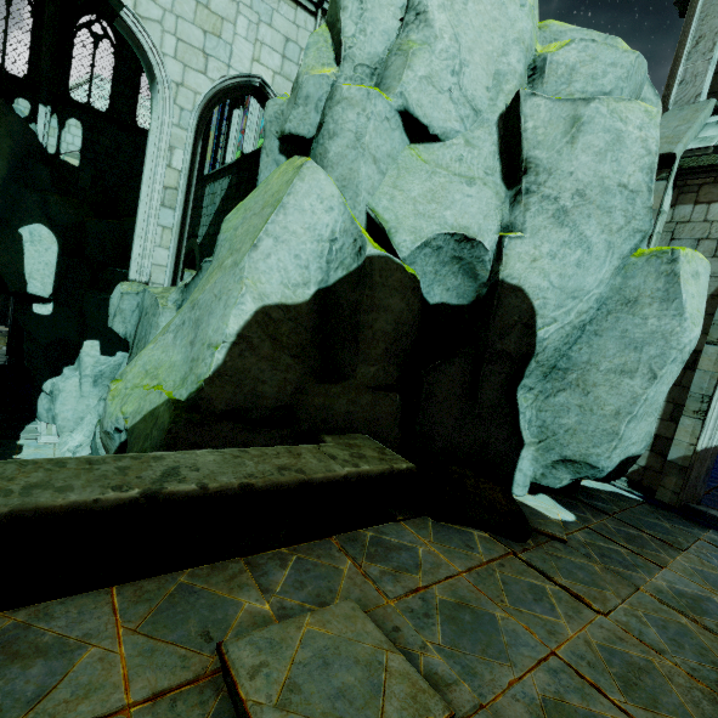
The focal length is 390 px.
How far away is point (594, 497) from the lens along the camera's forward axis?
21.5ft

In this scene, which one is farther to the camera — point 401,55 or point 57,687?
point 401,55

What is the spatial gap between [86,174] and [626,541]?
2612 centimetres

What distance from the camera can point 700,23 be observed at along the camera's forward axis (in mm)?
7541

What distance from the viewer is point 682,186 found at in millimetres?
7177

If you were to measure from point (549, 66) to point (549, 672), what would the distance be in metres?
7.08

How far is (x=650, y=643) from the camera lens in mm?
3308

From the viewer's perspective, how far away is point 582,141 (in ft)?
15.8

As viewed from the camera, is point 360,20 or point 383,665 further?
point 360,20

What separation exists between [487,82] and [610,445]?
17.5ft

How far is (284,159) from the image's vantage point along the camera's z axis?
5.79 meters

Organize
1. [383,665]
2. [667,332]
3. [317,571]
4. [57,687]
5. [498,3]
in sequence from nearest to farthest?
[57,687] < [383,665] < [317,571] < [667,332] < [498,3]

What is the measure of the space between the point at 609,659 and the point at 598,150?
542 centimetres

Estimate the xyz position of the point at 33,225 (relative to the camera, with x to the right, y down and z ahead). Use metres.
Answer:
(-14.08, -5.79, 17.27)

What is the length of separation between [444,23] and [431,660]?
7.03 m

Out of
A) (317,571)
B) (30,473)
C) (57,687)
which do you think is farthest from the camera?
(317,571)

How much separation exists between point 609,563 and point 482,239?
4292 millimetres

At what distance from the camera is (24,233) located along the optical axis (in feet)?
56.3

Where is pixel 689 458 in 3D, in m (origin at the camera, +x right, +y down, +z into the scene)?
(5.79, 1.74, 6.64)

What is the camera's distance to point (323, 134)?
504 cm

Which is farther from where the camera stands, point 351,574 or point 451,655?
point 351,574

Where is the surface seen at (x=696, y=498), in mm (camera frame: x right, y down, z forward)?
(5967, 2465, 6690)

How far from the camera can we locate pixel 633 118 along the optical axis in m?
4.78
